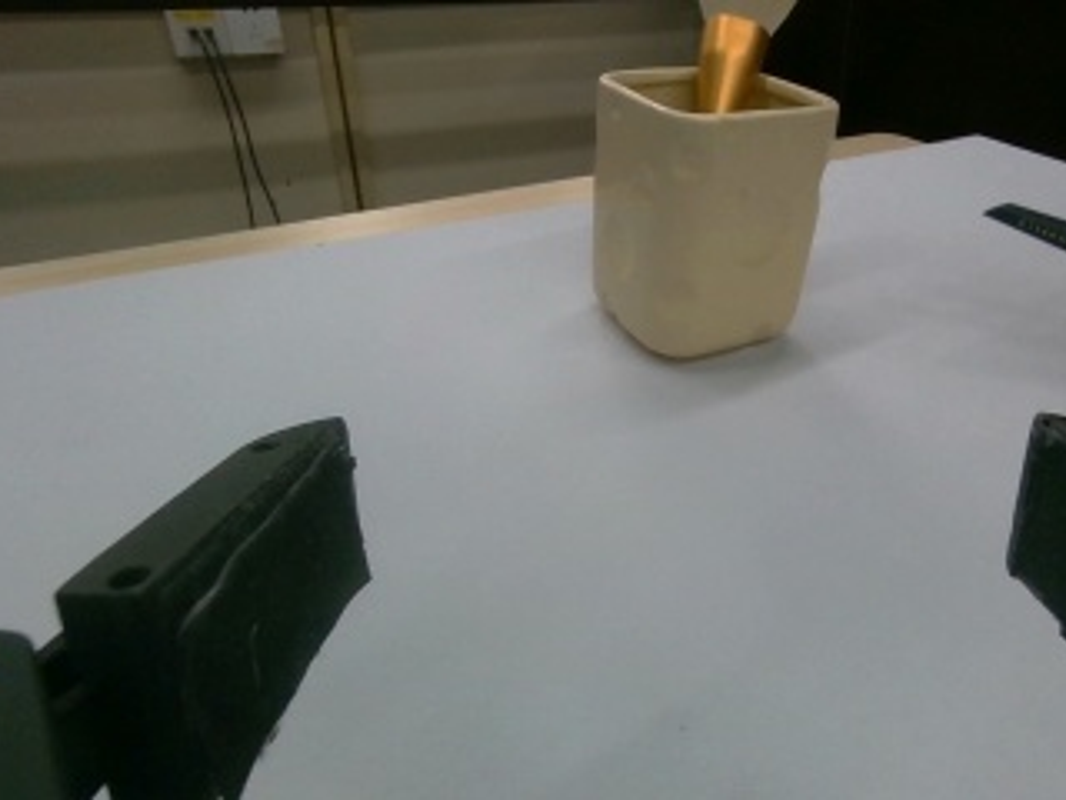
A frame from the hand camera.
Input: Is the width of the cream square cup over 2 in?
A. Yes
B. No
Output: A
Input: Would the gold ferrule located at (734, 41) have to shift to the right or to the left to be centred horizontally in the shot?
A. left
B. right
Output: A
Input: Which way in the image, up or down, should the robot move the gold ferrule to put it at the cream square cup?
A. up
B. down
Output: B
